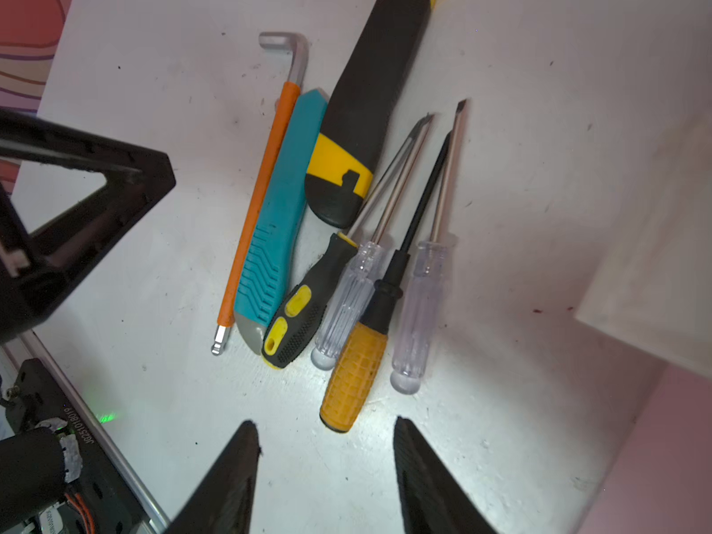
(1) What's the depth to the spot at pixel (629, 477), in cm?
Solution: Approximately 14.3 cm.
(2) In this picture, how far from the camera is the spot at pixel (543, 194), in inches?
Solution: Maybe 6.2 in.
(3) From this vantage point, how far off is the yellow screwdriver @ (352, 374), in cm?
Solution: Close to 15.7 cm.
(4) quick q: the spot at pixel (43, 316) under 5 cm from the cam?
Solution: no
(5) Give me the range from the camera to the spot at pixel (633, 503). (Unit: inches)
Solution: The camera is 5.6 in from the spot at pixel (633, 503).
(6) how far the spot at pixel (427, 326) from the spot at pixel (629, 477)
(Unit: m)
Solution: They're about 0.098 m apart.
